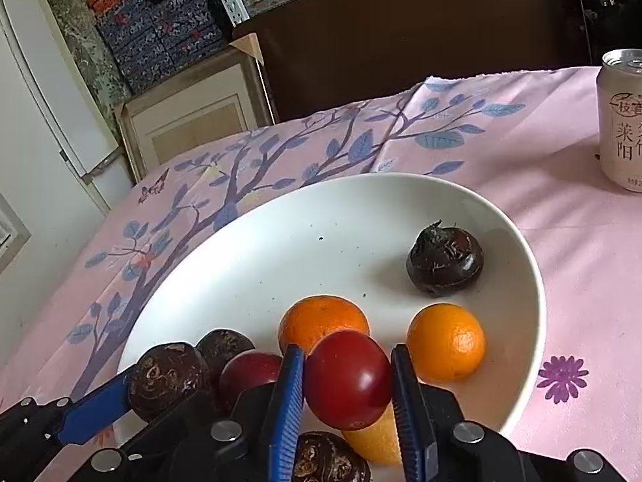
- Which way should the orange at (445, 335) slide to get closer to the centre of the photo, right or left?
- Left.
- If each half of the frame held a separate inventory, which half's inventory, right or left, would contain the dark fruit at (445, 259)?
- Right.
